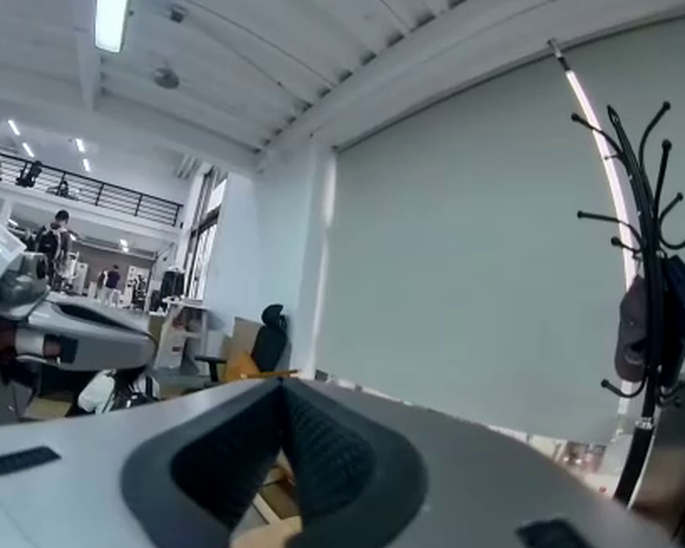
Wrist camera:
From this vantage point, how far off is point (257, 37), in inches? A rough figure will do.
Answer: 51 inches
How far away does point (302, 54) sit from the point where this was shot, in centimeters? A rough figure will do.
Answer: 148 centimeters
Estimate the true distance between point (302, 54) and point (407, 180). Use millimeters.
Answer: 1234 millimeters
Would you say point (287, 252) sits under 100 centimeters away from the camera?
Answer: No
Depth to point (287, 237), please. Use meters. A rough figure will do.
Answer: 2.12 meters
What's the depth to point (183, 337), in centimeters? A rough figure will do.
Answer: 251 centimeters
